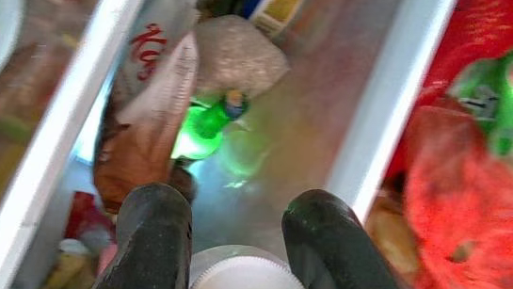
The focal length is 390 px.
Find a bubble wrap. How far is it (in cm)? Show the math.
Location: (240, 59)
Edge pixels: (241, 18), (242, 90)
Size in pixels = √((242 - 241)² + (90 - 18)²) = 72 px
Physical size ≈ 6.9 cm
Depth = focal length · physical size / size in pixels = 390 · 6.9 / 72 = 37.4 cm
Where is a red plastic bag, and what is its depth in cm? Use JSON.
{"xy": [459, 187], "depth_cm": 27.8}
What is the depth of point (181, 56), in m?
0.35
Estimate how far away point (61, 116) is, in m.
0.17
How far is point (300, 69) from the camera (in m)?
0.36
